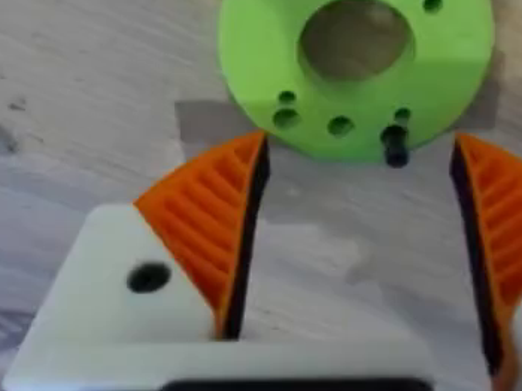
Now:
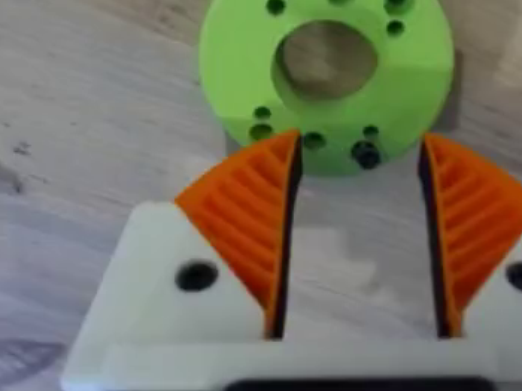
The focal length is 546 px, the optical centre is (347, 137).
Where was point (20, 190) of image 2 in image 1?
[13, 149]
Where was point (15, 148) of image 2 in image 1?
[10, 103]
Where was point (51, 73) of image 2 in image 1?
[56, 21]
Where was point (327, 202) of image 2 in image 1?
[350, 176]
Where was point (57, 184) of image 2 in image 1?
[56, 145]
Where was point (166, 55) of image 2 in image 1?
[189, 8]
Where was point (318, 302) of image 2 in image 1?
[330, 278]
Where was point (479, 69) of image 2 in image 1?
out of view
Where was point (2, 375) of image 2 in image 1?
out of view
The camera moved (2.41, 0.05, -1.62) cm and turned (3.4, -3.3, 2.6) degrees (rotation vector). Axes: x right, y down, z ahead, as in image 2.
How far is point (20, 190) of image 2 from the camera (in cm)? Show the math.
Match in image 1: (13, 149)
Lens distortion: small
With the camera's turn undone = (13, 149) rotated by (-3.4, 3.3, -2.6) degrees = (55, 195)
Shift in x = 55 - 20 = 35 px
Pixels from centre = 55 - 347 = -292 px
Depth = (focal length · move right - pixels from centre · move ahead) / shift = (546 · 2.41 - (-292) · (-1.62)) / 35 = (1315.86 - 473.04) / 35 = 842.82 / 35 = 24.1 cm
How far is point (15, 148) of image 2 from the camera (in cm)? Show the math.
Match in image 1: (10, 103)
Lens distortion: small
With the camera's turn undone = (10, 103) rotated by (-3.4, 3.3, -2.6) degrees = (52, 150)
Shift in x = 52 - 15 = 37 px
Pixels from centre = 52 - 347 = -295 px
Depth = (focal length · move right - pixels from centre · move ahead) / shift = (546 · 2.41 - (-295) · (-1.62)) / 37 = (1315.86 - 477.9) / 37 = 837.96 / 37 = 22.6 cm
